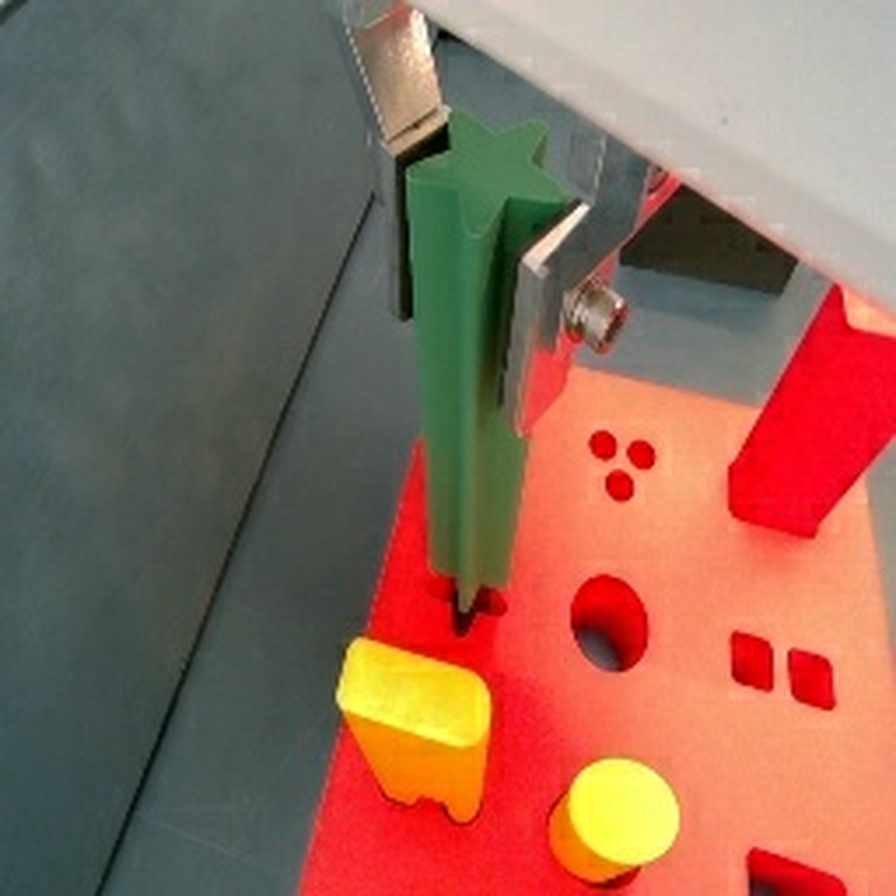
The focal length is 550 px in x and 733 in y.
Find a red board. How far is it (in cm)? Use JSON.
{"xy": [754, 631], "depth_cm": 24.7}
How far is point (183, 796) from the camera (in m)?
0.27
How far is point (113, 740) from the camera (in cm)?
26.6
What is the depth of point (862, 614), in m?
0.25
